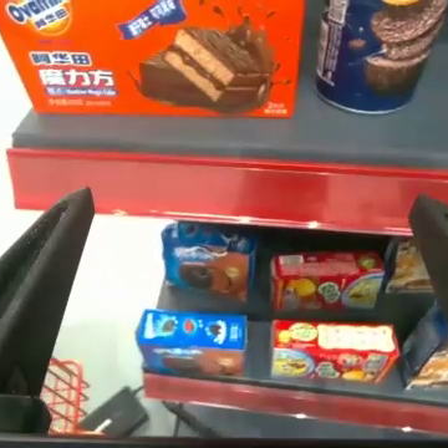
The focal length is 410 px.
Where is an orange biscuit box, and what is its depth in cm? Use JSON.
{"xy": [152, 56], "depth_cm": 23.3}
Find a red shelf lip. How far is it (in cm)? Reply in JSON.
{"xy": [320, 193], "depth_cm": 23.6}
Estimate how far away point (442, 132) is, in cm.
24.1
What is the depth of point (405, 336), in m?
0.564
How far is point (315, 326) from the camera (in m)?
0.499
